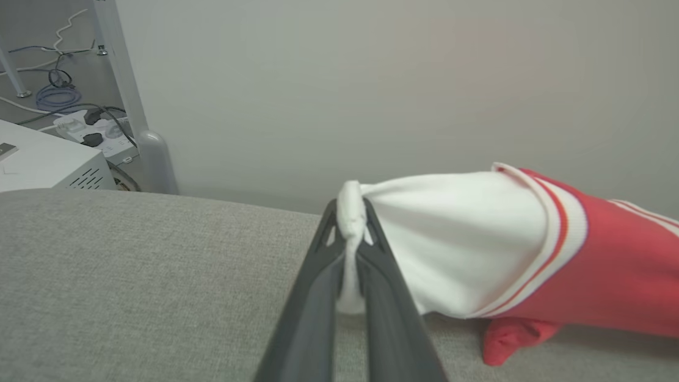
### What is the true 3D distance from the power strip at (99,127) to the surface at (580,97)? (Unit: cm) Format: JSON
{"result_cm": 99.3}

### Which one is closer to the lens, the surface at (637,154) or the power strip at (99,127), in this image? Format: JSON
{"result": "surface at (637,154)"}

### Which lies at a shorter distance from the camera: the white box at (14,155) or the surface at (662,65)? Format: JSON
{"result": "surface at (662,65)"}

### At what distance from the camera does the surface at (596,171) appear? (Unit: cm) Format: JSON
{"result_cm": 41.7}

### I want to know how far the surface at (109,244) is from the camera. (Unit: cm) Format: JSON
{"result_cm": 18.6}

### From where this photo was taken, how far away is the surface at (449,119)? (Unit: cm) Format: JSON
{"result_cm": 38.1}

